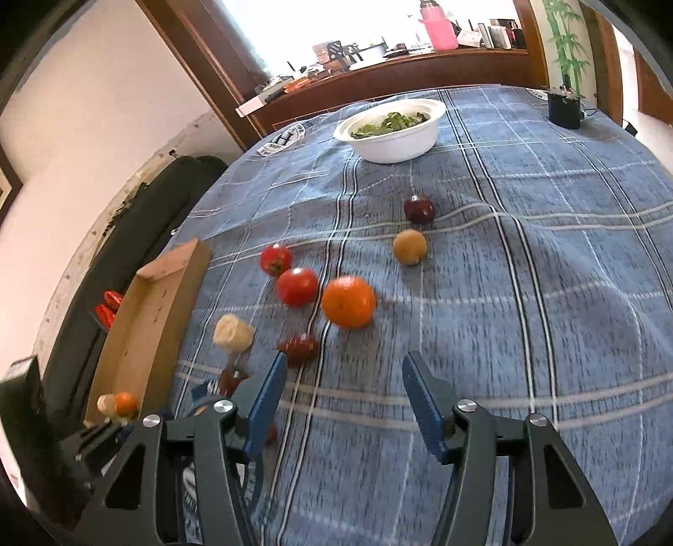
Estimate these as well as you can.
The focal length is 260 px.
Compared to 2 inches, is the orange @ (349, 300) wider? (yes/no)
No
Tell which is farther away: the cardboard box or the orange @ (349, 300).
cardboard box
